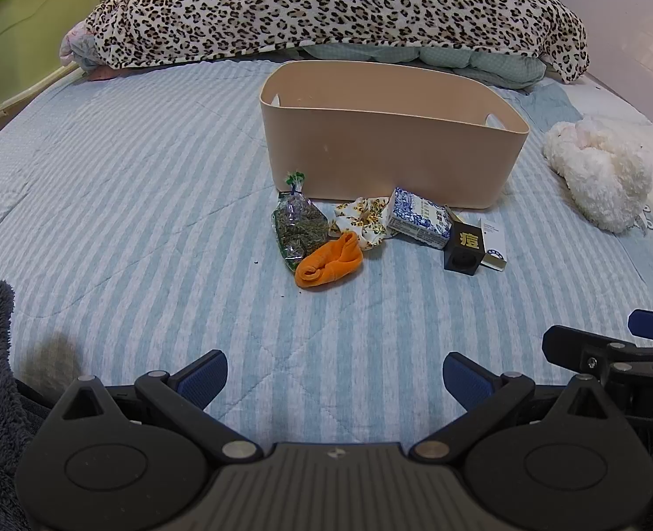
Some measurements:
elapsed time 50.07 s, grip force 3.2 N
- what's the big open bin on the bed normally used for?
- storing household items
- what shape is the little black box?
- It's roughly a cube.
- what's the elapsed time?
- The elapsed time is 50.07 s.
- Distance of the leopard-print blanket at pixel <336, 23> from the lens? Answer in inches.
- 24.8 in
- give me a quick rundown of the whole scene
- A bed with a blue and white striped cover has an open beige bin on it, with a few small items in front, including a clear bag of dark green stuff, a bunched orange cloth and some small boxes. A fluffy white item sits on the right and leopard print fabric lies along the back. Black gripper parts are visible along the bottom.
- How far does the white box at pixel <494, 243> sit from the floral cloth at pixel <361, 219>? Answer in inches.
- 5.6 in
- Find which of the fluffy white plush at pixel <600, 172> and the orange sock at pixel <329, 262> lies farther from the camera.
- the fluffy white plush
